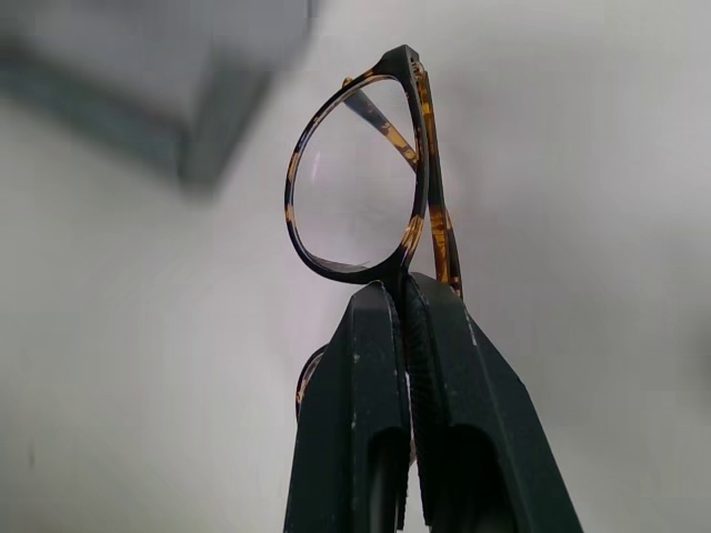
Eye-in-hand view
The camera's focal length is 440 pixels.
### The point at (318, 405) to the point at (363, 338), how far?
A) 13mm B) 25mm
A

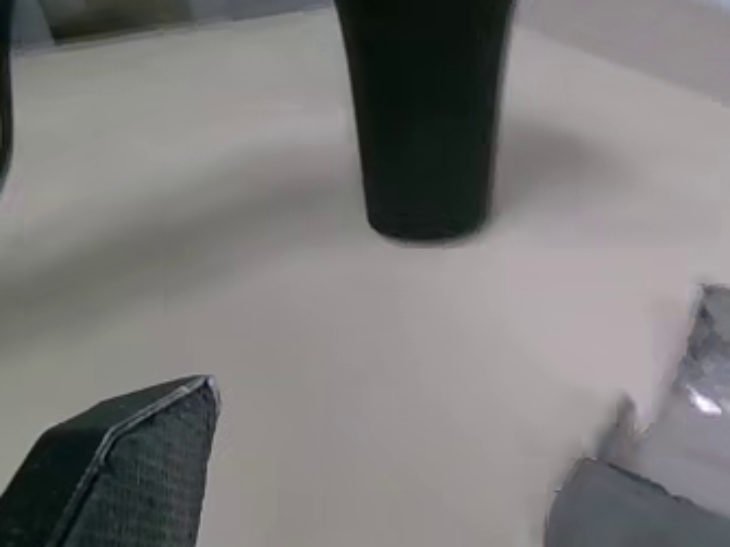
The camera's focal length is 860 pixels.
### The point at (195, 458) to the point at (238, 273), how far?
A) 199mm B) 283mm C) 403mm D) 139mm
B

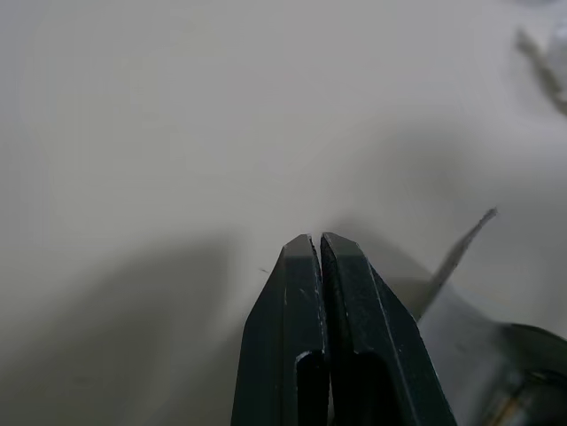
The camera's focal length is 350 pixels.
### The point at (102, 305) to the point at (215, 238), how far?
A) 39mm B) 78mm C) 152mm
A

